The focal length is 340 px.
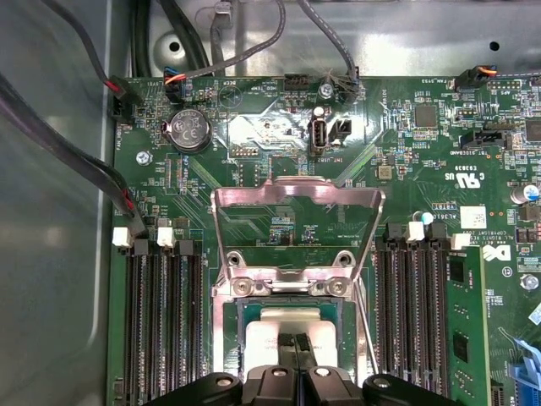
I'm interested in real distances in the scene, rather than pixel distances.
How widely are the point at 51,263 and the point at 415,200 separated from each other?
0.166 m

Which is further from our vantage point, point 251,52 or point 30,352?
point 251,52

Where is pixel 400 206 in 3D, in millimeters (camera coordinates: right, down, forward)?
(66, 0, 169)

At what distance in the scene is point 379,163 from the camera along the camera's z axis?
0.171 metres

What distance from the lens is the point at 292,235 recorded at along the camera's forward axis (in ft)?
0.552

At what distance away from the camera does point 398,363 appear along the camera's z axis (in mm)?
160

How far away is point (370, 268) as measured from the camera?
165mm

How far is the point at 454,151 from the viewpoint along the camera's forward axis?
0.172m

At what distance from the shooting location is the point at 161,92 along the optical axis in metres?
0.175

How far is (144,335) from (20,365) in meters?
0.056

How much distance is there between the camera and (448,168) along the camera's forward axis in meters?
0.171

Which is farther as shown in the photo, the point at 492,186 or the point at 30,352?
the point at 492,186

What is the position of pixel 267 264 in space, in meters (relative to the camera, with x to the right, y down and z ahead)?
(-0.002, 0.028, 0.167)

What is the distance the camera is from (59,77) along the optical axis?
13.3 centimetres

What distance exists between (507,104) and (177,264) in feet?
0.621

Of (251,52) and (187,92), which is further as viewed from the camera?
(187,92)

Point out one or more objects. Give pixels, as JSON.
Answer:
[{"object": "cpu cover", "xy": [296, 194]}]

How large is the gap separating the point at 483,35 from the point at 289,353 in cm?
20.4
